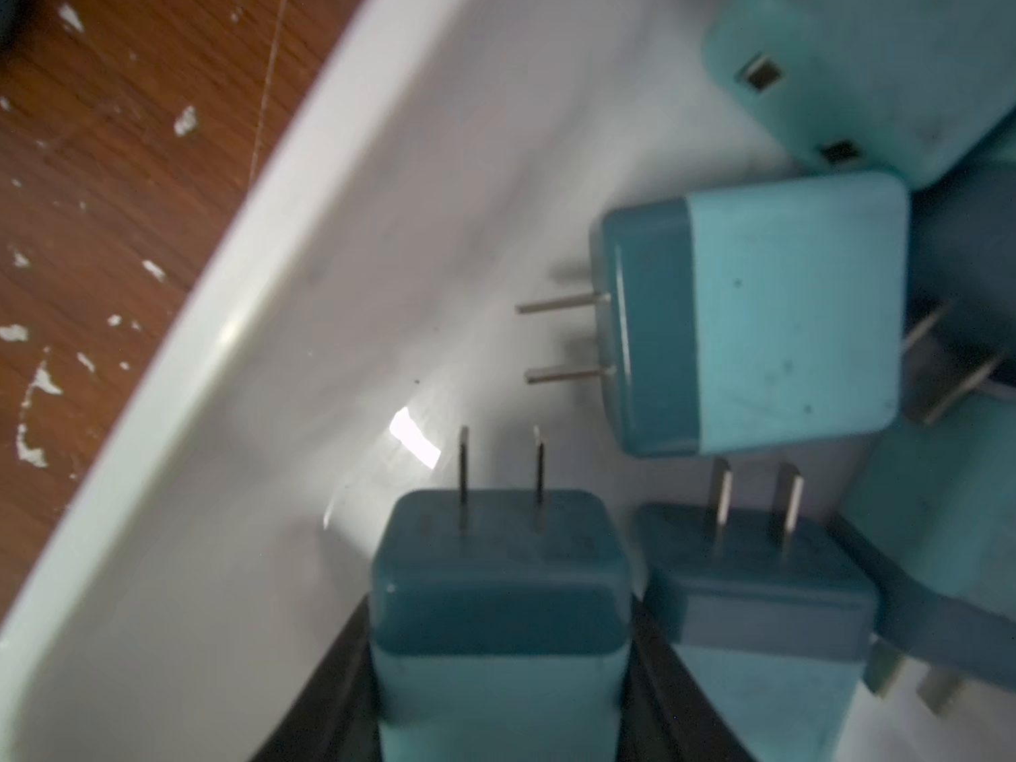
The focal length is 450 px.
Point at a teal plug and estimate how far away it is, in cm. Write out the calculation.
Location: (748, 284)
Edge pixels: (705, 192), (737, 449)
Size in pixels = √((737 - 705)² + (449 - 192)²) = 259 px
True size ≈ 3.7 cm
Distance = focal length × true size / size in pixels = 450 × 3.7 / 259 = 6.4 cm
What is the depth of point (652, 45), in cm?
8.4
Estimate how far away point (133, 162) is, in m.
0.105
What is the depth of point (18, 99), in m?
0.105
